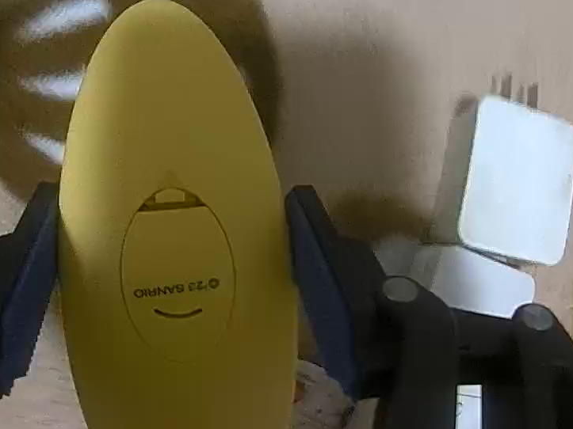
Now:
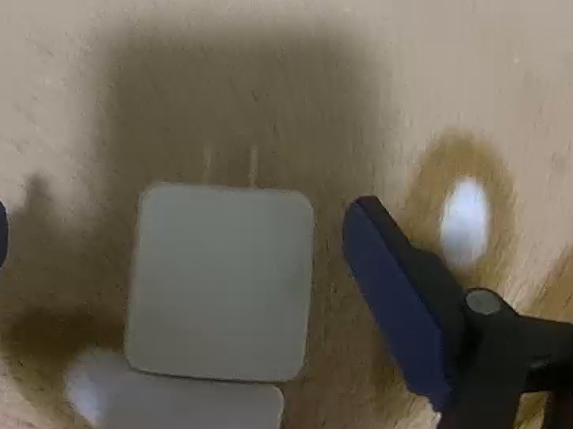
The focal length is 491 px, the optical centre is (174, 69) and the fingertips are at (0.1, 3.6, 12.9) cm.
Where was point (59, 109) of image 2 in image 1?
[388, 24]
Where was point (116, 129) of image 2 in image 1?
[430, 52]
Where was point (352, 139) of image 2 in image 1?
out of view
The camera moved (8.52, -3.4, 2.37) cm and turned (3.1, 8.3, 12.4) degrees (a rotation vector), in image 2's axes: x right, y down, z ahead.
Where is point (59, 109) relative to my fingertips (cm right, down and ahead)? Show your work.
Match in image 1: (388, 24)
Lens distortion: large, but it has little effect on this depth
Corrected for the turn = (388, 24) rotated by (-3.1, -8.3, -12.4) degrees = (297, 17)
Disparity in x = 297 - 59 = 238 px
Pixels from centre = 297 - 174 = 123 px
Depth = (focal length * move right - pixels from centre * move ahead) / disparity = (491 * 8.52 - 123 * 2.37) / 238 = (4183.32 - 291.51) / 238 = 3891.81 / 238 = 16.4 cm
Right of the camera = (x - centre x) * depth / focal length = (59 - 174) * 16.4 / 491 = -3.8 cm
Down from the camera = (y - centre y) * depth / focal length = (109 - 69) * 16.4 / 491 = 1.3 cm
From the fingertips = (right, down, depth) - fingertips = (-3.8, 1.3, 16.4) - (0.1, 3.6, 12.9) = (-3.9, -2.3, 3.5) cm
If I closed now, would that point be between the fingertips? no
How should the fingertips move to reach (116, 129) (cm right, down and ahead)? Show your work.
Match in image 1: (430, 52)
Lens distortion: too large to triangulate
Depth: about 15.0 cm
Right of the camera = (x - centre x) * depth / focal length = (116 - 174) * 15.0 / 491 = -1.8 cm
Down from the camera = (y - centre y) * depth / focal length = (129 - 69) * 15.0 / 491 = 1.8 cm
From the fingertips = (right, down, depth) - fingertips = (-1.8, 1.8, 15.0) - (0.1, 3.6, 12.9) = (-1.9, -1.8, 2.1) cm
If I closed now, would that point be between the fingertips? no
